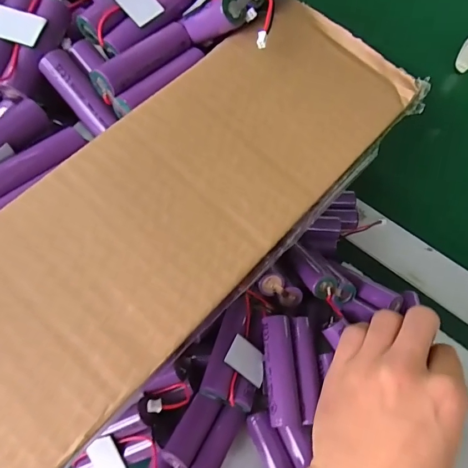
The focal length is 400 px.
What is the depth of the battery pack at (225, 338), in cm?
26.0
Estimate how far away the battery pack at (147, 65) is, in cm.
23.2
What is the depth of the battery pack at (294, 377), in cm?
25.1
